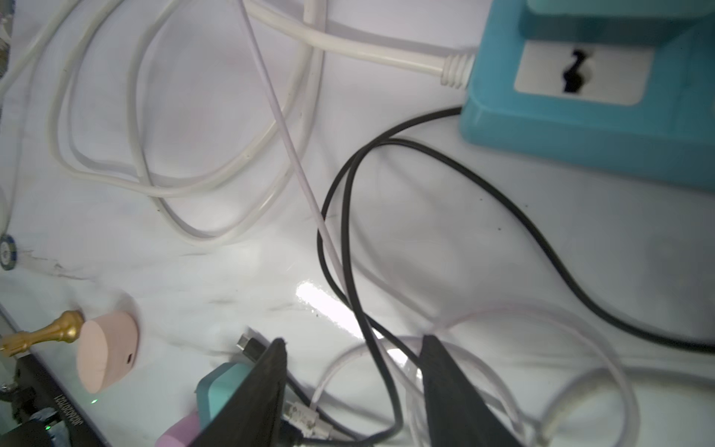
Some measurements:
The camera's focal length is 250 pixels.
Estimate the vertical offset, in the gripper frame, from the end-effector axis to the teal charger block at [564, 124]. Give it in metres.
Up by 0.076 m.

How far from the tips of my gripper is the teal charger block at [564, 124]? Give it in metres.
Approximately 0.105 m.

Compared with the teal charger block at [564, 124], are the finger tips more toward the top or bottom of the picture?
Bottom.

